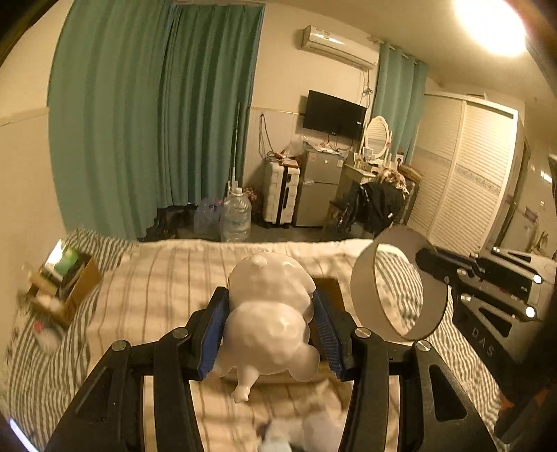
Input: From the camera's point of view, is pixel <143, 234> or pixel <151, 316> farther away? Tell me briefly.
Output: Pixel <143, 234> is the farther one.
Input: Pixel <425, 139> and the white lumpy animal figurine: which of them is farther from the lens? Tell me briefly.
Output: Probably pixel <425, 139>.
